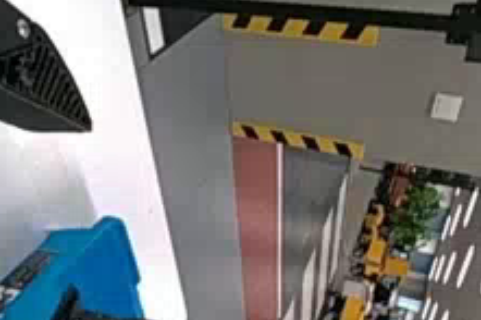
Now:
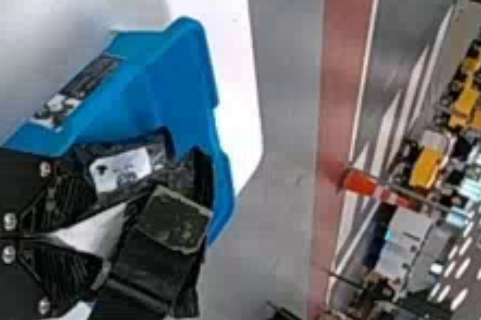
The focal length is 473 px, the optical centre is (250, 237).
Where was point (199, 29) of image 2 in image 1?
[120, 225]
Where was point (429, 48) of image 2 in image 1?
[334, 211]
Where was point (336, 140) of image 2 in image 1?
[262, 300]
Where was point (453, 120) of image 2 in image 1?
[368, 269]
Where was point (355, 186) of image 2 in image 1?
out of view
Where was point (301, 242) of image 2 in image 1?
out of view
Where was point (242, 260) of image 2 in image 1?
out of view
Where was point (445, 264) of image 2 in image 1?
out of view
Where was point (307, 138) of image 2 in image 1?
[235, 300]
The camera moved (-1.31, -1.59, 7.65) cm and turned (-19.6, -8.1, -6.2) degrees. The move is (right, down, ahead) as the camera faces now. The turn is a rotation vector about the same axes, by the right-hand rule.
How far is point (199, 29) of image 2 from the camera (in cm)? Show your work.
In image 1: (120, 225)
Lens distortion: small
Without the rotation = (120, 225) rotated by (19.6, 8.1, 6.2) degrees = (194, 46)
Disparity in y = 46 - 29 = 17 px
Pixels from centre = 46 - 237 = -191 px
Depth = (focal length * move down - pixels from centre * move ahead) / disparity = (473 * (-1.59) - (-191) * 7.65) / 17 = (-752.07 - (-1461.15)) / 17 = 709.08 / 17 = 41.7 cm
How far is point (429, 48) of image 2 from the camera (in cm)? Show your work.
In image 1: (334, 211)
Lens distortion: small
Without the rotation = (334, 211) rotated by (19.6, 8.1, 6.2) degrees = (428, 49)
Disparity in x = 428 - 429 = -1 px, too small to triangulate
Estimated depth: about 624.4 cm
